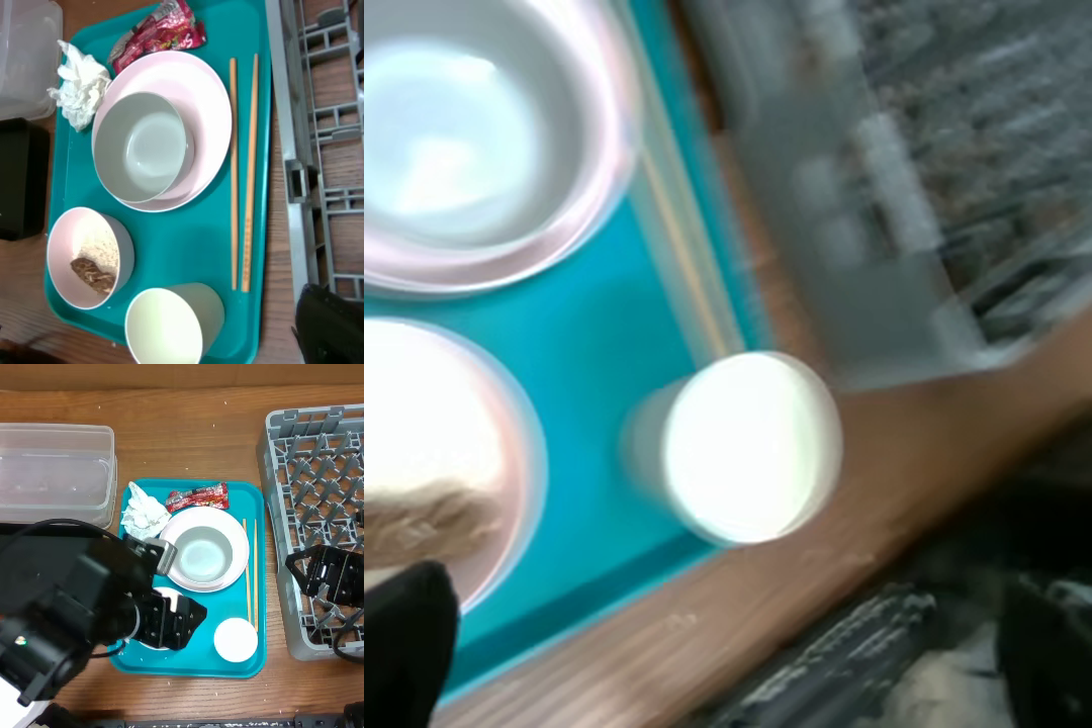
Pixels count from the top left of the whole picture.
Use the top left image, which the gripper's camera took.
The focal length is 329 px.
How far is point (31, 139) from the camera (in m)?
0.48
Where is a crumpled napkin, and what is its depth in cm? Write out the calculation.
Pixel: (79, 82)
Opposite edges: (61, 110), (87, 55)
Apparent span = sqrt((87 - 61)^2 + (110 - 55)^2) = 61 px
Actual span ≈ 8.5 cm
Distance = focal length * actual span / apparent span = 329 * 8.5 / 61 = 45.8 cm
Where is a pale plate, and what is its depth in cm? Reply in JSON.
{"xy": [211, 111], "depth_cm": 34.7}
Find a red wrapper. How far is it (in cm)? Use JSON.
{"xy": [161, 24], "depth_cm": 36.8}
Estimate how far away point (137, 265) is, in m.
0.40
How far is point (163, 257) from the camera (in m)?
0.38
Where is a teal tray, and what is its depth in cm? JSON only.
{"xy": [166, 242], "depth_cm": 38.0}
